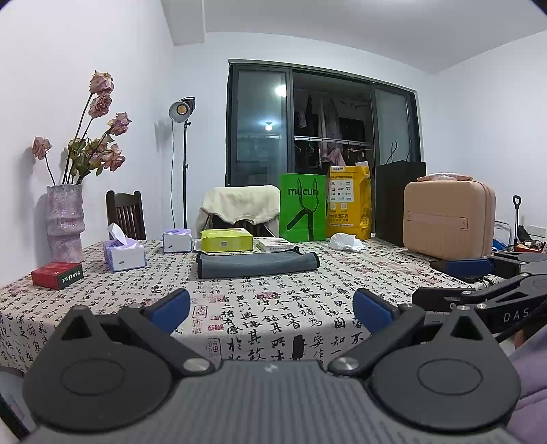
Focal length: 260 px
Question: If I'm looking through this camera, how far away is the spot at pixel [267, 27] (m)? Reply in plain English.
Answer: Close to 2.11m.

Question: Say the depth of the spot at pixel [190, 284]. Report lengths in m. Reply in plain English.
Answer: That's 0.50m.

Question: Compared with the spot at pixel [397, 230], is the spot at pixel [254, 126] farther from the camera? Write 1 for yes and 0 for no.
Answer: 1

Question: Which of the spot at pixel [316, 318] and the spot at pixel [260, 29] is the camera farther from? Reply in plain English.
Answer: The spot at pixel [260, 29], I'd say.

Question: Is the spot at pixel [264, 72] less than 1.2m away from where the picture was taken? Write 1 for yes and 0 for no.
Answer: 0

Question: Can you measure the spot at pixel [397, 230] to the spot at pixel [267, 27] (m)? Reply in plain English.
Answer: About 2.53m, straight-line.

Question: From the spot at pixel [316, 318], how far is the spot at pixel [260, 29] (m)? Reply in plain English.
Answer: I'd say 2.90m.

